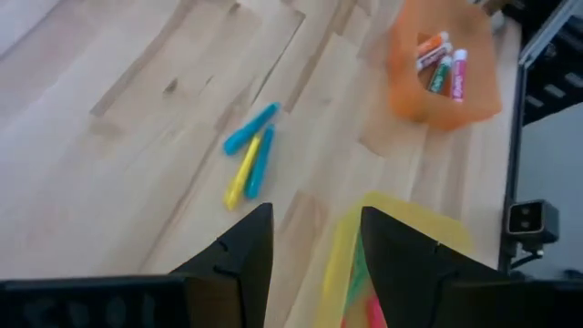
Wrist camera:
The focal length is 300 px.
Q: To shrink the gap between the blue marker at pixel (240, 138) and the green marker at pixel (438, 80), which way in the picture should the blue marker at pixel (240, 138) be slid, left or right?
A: Right.
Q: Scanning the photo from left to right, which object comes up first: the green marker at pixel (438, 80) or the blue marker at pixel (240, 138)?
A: The blue marker.
